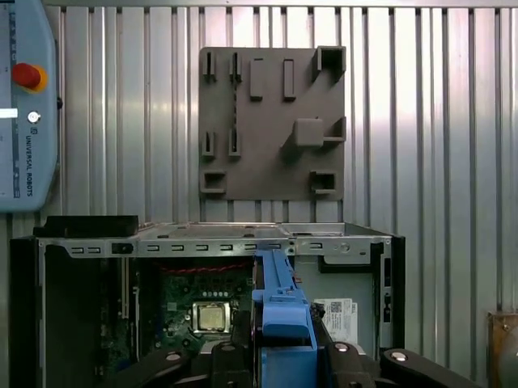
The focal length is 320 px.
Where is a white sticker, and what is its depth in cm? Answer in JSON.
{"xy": [341, 318], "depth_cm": 30.7}
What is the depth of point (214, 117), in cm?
44.9
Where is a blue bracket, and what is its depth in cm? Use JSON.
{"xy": [286, 365], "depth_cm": 11.9}
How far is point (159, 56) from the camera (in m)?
0.457
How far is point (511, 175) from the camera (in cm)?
46.9
